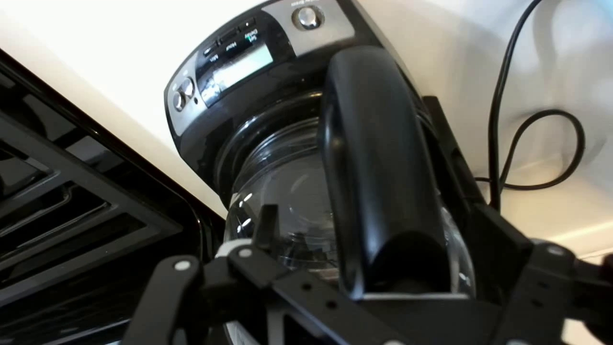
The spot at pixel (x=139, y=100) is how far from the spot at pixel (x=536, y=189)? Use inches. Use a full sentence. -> The spot at pixel (x=139, y=100) lies at a distance from the spot at pixel (x=536, y=189) of about 14.2 in.
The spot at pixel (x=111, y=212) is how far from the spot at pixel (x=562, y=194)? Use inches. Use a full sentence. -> The spot at pixel (x=111, y=212) lies at a distance from the spot at pixel (x=562, y=194) of about 17.4 in.
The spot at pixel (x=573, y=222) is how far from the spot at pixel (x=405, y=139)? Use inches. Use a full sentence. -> The spot at pixel (x=573, y=222) lies at a distance from the spot at pixel (x=405, y=139) of about 15.7 in.
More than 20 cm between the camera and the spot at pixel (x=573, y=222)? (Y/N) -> Y
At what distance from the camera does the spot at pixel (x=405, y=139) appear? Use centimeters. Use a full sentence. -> The spot at pixel (x=405, y=139) has a depth from the camera of 13.0 cm.
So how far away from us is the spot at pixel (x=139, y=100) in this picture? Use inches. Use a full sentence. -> Along the camera's viewing axis, the spot at pixel (x=139, y=100) is 10.0 in out.
